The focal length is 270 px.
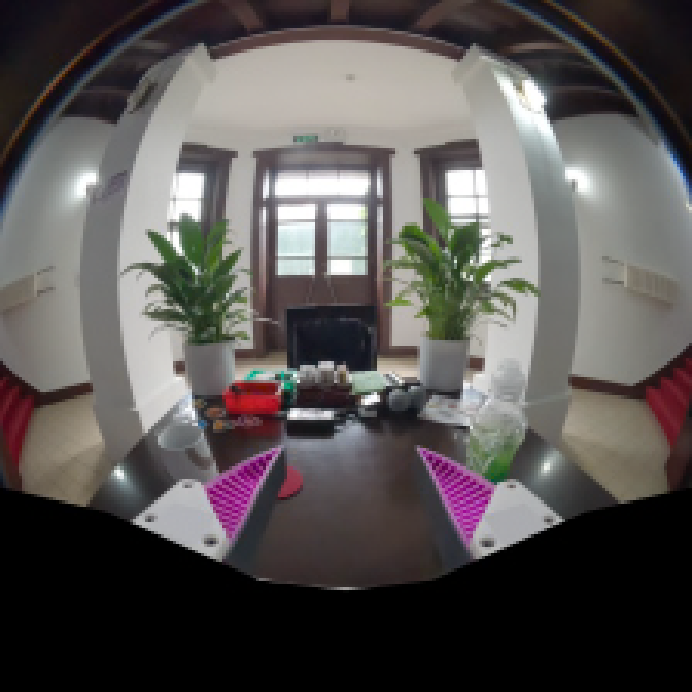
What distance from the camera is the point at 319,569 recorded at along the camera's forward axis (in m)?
0.229

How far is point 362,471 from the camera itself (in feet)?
1.412

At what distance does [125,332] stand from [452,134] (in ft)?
12.779

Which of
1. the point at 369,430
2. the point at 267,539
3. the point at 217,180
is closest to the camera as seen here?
the point at 267,539

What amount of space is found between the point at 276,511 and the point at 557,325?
1.407 m

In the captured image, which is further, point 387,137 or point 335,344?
point 387,137

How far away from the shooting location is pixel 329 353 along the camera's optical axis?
120.8cm

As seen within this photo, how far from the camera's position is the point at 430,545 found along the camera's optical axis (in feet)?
0.853

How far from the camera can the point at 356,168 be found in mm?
3061

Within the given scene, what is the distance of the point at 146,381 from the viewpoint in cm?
114.5

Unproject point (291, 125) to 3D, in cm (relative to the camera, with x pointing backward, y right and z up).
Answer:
(-253.3, -71.8, 282.5)

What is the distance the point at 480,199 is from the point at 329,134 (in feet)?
6.811

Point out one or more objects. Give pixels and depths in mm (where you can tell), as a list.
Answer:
- dark table [347,489]: 383 mm
- clear bottle-like vessel [498,434]

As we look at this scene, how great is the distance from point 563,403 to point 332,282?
297.7cm

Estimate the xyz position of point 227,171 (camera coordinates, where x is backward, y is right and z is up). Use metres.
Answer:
(-2.674, -1.553, 2.227)

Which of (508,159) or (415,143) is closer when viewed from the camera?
(508,159)

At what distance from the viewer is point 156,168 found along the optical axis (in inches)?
36.41

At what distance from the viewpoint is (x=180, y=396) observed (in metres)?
1.480
